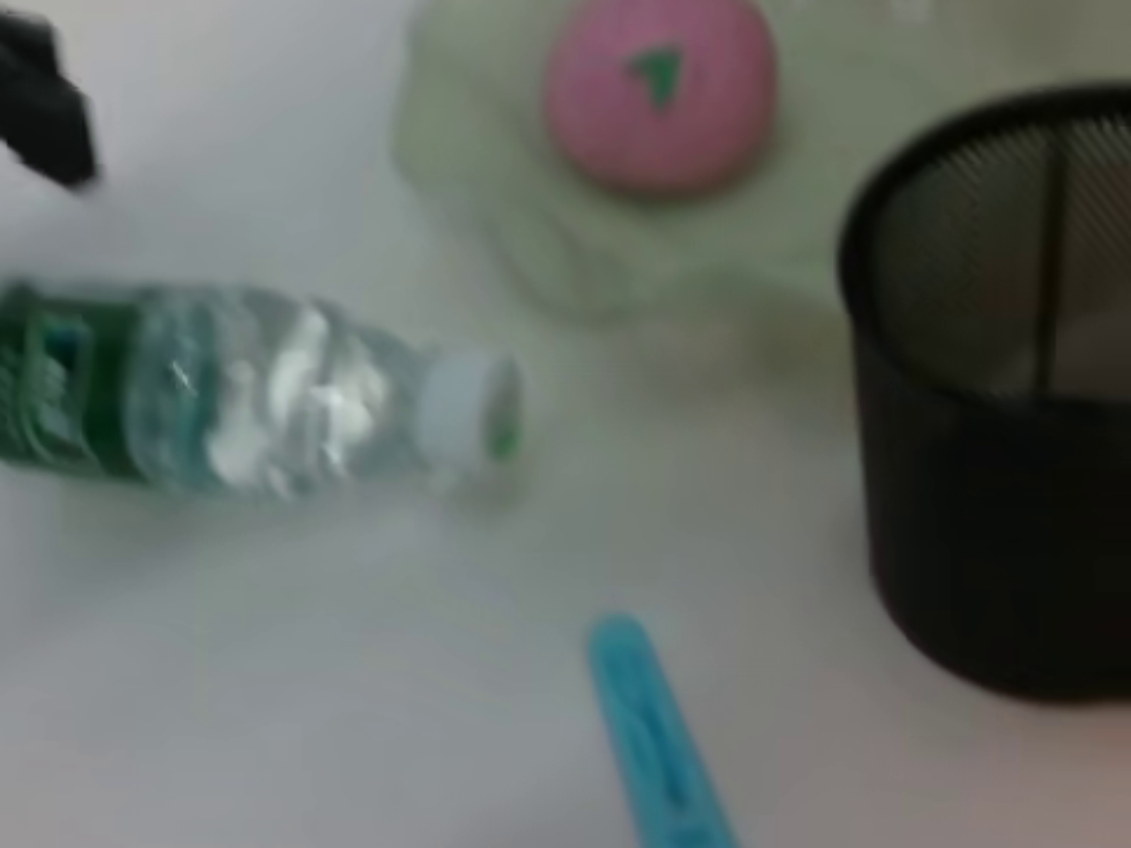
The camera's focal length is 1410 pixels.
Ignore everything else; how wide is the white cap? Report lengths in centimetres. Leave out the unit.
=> 2.6
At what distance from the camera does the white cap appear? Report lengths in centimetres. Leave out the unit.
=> 34.6
